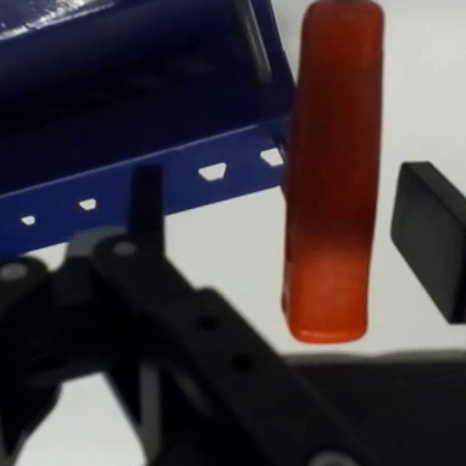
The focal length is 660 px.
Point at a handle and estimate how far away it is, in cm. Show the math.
Position in the image: (333, 176)
Opposite edges: (286, 165), (378, 172)
Apparent size = √((378 − 286)² + (172 − 165)²) = 92 px
True size ≈ 2.2 cm
Depth = focal length × true size / apparent size = 660 × 2.2 / 92 = 15.8 cm
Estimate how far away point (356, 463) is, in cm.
6.8
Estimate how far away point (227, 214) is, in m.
0.31
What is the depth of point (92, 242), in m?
0.14
